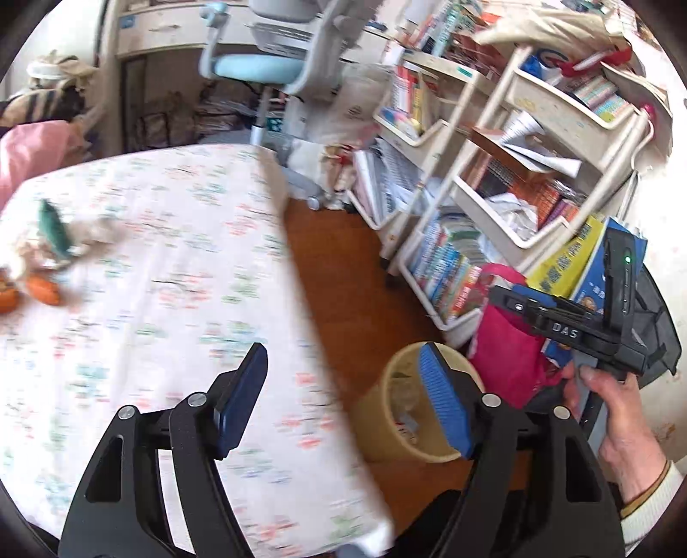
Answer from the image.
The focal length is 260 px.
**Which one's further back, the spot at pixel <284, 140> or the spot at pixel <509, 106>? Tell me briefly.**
Probably the spot at pixel <284, 140>.

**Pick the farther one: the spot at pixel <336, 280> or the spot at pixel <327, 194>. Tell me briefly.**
I'd go with the spot at pixel <327, 194>.

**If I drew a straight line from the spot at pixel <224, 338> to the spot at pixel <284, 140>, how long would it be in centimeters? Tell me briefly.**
I get 89.3 centimeters.

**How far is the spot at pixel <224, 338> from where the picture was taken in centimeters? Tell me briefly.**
Maybe 17.8 centimeters.

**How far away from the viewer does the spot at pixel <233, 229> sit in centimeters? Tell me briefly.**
Roughly 25.1 centimeters from the viewpoint.

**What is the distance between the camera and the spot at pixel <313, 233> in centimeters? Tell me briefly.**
About 94.0 centimeters from the camera.

